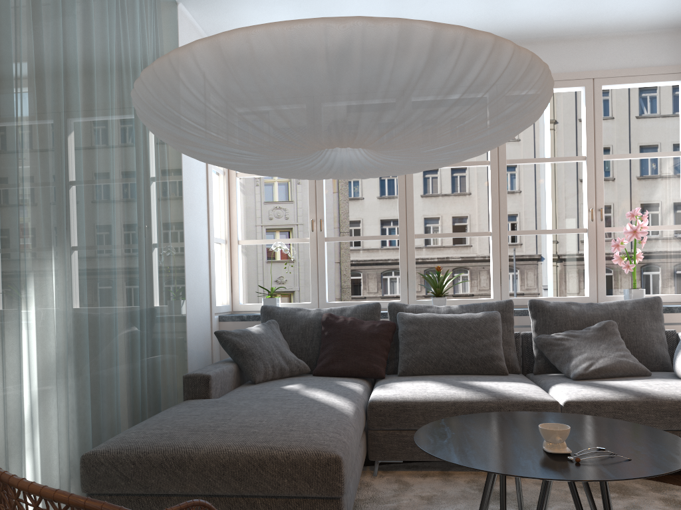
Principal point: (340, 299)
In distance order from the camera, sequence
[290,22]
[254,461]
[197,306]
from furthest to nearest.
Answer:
[197,306] → [254,461] → [290,22]

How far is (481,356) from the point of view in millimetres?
3541

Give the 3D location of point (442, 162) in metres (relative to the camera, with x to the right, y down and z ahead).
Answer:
(0.39, -0.53, 2.26)

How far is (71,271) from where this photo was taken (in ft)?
8.00

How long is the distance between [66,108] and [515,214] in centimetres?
5638

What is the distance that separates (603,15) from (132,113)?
3155 millimetres

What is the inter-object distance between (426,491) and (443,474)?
0.28 meters

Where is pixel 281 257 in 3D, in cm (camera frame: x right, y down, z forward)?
(-628, -447, 6278)

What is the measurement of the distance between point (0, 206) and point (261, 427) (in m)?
1.22

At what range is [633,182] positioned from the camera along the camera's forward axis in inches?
1917

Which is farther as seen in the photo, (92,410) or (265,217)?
(265,217)

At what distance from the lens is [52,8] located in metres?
2.35

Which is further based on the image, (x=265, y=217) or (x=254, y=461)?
(x=265, y=217)

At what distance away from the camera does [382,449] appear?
9.77ft

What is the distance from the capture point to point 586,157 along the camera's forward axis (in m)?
4.30

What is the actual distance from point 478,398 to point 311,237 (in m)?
2.08

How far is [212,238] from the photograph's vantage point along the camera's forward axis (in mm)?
4178

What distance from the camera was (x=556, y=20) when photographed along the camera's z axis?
159 inches

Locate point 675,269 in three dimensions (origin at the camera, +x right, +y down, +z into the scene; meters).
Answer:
(26.80, -2.34, 47.07)

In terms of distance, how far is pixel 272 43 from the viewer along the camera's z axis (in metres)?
1.48

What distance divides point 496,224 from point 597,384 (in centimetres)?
162

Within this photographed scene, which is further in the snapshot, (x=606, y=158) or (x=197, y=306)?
(x=606, y=158)

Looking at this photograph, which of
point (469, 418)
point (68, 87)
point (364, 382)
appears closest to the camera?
point (469, 418)
